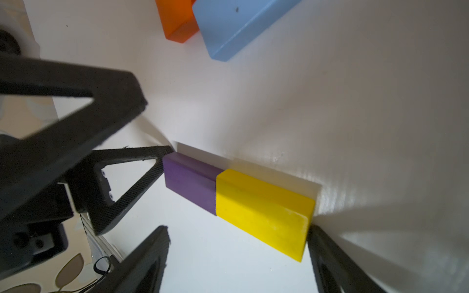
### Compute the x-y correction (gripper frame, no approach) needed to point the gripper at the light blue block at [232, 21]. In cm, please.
left by 0.3 / up by 10.1

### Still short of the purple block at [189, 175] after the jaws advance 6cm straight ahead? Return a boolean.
False

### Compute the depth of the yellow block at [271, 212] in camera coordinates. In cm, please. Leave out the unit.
8.9

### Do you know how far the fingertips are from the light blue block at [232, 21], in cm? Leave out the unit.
10.6

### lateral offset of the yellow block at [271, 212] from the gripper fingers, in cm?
right by 1.8

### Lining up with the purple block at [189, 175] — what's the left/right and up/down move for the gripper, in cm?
left by 3.5 / up by 1.6

